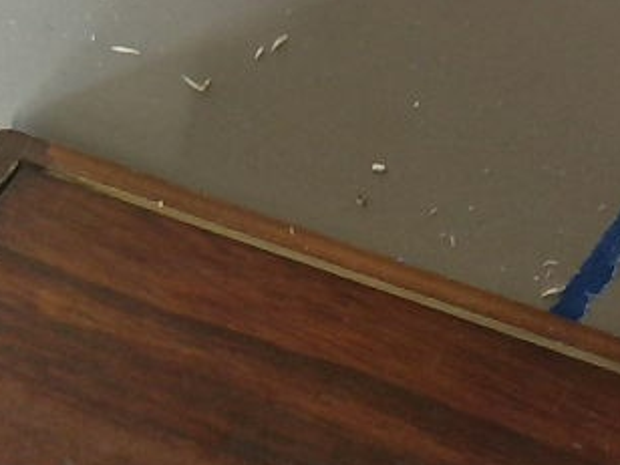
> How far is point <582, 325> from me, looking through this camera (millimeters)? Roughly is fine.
~291 millimetres
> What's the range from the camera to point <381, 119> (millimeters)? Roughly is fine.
~263 millimetres
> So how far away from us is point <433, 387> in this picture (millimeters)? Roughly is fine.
~257 millimetres
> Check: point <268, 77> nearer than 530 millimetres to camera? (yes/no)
yes
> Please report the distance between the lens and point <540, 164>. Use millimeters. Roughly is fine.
~261 millimetres
